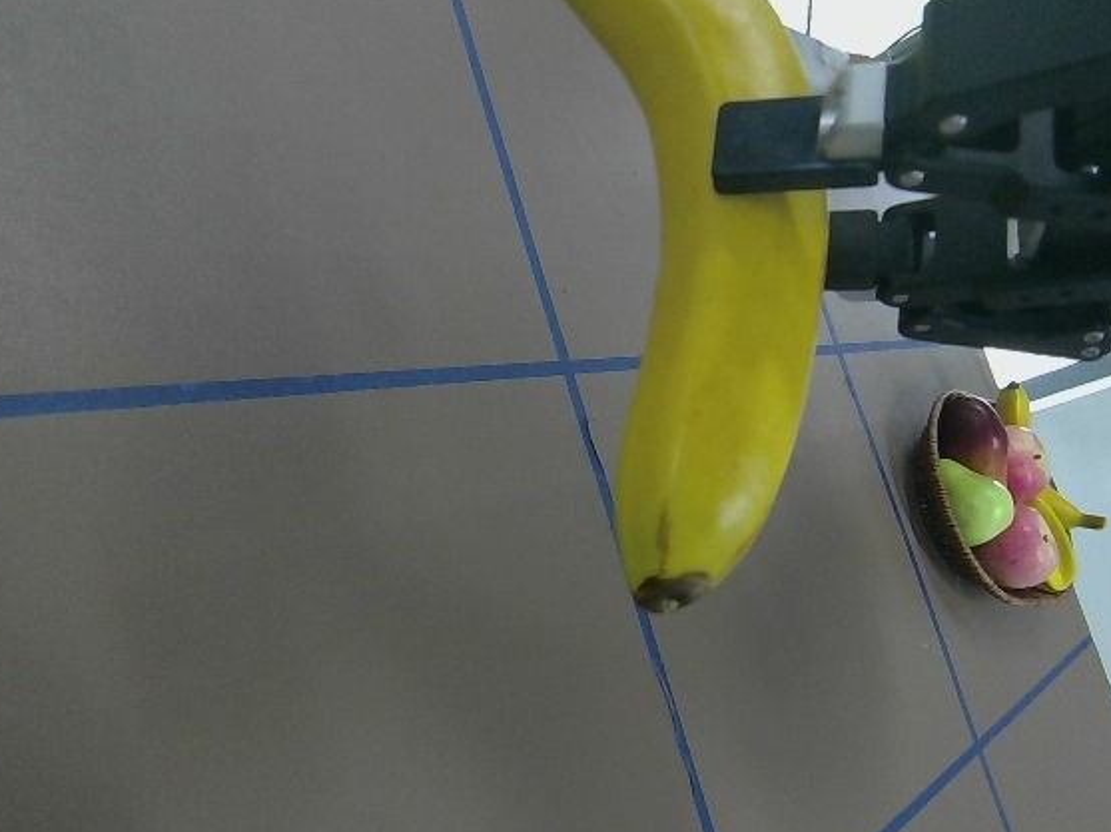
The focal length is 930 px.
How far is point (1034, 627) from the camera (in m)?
1.034
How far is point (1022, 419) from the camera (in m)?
1.014
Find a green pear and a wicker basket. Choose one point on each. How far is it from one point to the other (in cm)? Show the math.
Green pear: pixel (980, 501), depth: about 88.8 cm
Wicker basket: pixel (932, 497), depth: about 91.7 cm
Gap across the image: about 3.4 cm
Depth gap = 91.7 - 88.8 = 2.9 cm
Distance = sqrt(gap across the image^2 + depth gap^2) = sqrt(3.4^2 + 2.9^2) = 4.5 cm
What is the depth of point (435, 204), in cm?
59.3
